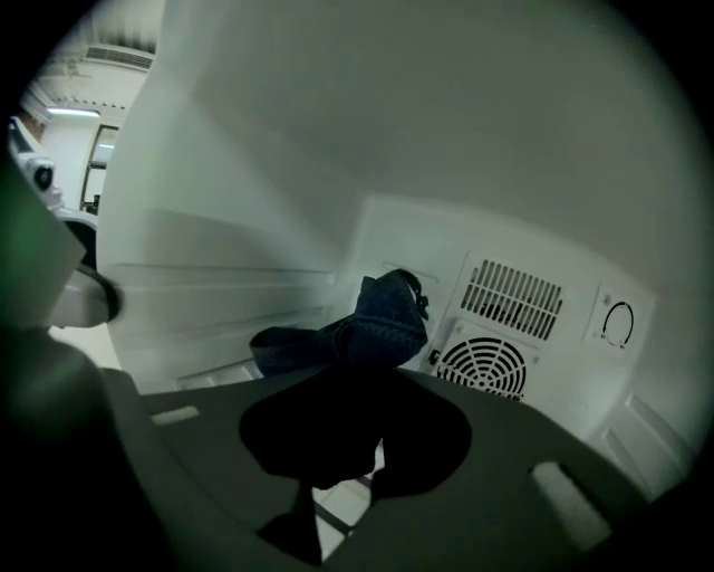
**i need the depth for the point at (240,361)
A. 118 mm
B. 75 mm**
A

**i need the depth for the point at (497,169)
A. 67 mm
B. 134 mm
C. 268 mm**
A

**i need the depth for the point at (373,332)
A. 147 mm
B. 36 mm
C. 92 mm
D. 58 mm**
C

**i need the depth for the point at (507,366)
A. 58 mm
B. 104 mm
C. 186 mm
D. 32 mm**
B

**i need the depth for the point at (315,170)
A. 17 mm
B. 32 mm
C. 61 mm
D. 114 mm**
D

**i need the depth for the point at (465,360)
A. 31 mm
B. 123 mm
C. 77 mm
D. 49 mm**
B

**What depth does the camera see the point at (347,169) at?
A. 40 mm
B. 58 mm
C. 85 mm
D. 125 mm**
D

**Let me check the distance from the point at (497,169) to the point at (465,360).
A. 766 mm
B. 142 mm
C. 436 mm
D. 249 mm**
B

